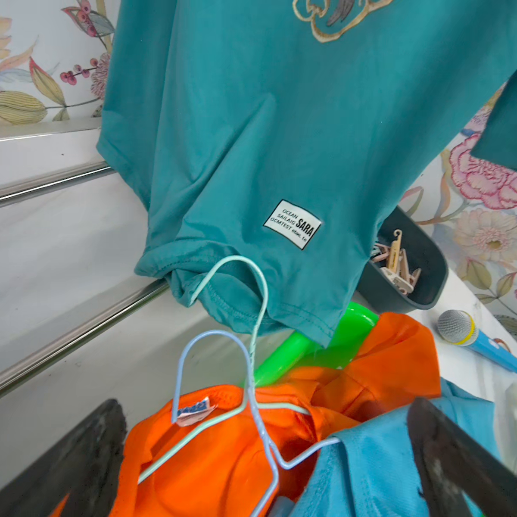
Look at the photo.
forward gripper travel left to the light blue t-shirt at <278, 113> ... 221 millimeters
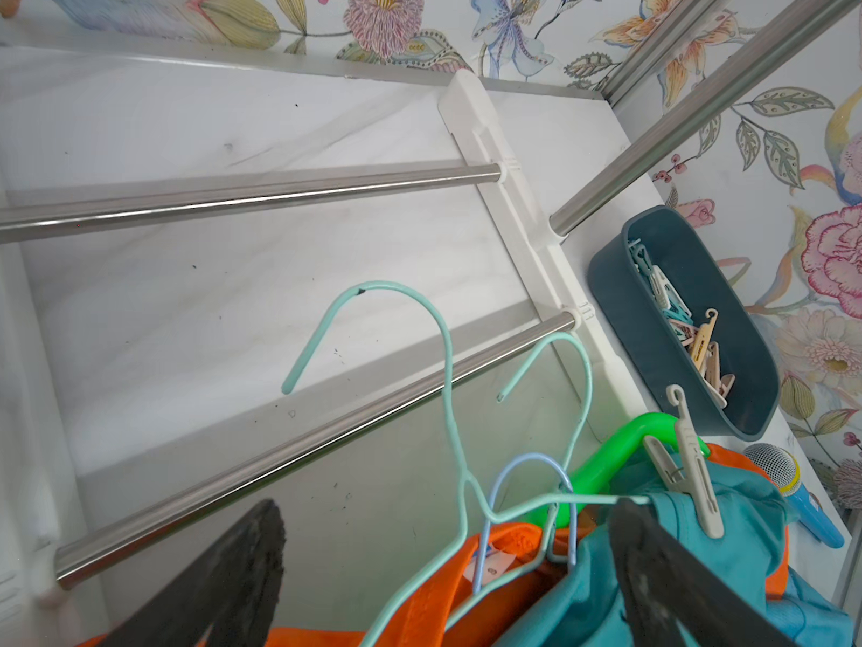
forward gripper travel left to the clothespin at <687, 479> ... 81 millimeters
